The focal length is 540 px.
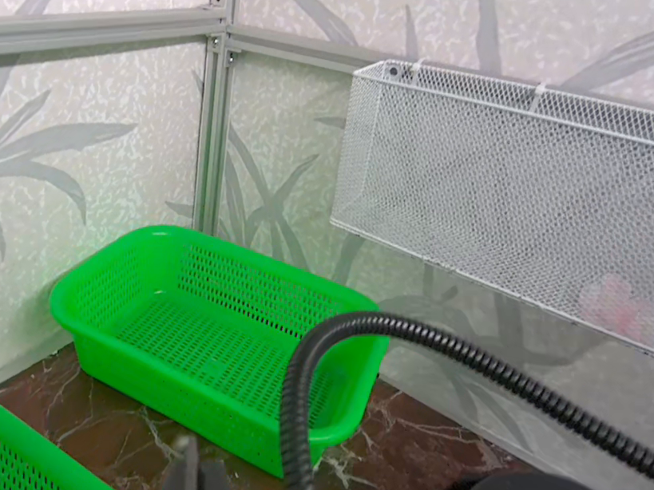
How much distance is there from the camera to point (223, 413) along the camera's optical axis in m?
0.552

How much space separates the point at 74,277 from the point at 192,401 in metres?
0.215

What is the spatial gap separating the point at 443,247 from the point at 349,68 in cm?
24.2

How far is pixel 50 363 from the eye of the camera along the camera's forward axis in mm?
634

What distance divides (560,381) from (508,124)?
33.4 centimetres

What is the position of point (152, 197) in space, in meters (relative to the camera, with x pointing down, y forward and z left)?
(-0.068, 0.792, 0.273)

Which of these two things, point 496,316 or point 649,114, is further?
point 496,316

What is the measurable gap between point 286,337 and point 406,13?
42.2cm

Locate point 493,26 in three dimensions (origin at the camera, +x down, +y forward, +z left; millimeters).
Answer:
(-231, 640, -176)

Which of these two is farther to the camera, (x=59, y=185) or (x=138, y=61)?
(x=138, y=61)

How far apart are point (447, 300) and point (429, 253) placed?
0.148 m

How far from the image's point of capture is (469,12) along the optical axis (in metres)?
0.644

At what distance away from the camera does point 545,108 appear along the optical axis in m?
0.613

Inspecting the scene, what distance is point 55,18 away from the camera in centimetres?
49.2

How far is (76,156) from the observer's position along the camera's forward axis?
2.061 ft

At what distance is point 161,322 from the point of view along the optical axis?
73.8 centimetres

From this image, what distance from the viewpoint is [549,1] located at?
0.611 metres

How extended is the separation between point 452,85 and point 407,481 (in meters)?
0.405

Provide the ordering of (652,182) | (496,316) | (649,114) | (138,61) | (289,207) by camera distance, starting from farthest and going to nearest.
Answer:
(289,207), (496,316), (138,61), (649,114), (652,182)

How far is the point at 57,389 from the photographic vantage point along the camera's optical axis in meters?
0.603

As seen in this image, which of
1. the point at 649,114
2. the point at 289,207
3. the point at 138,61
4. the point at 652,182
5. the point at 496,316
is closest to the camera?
the point at 652,182

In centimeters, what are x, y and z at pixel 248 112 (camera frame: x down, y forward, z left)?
(-19.3, 81.3, 12.5)

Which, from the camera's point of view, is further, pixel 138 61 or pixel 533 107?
pixel 138 61
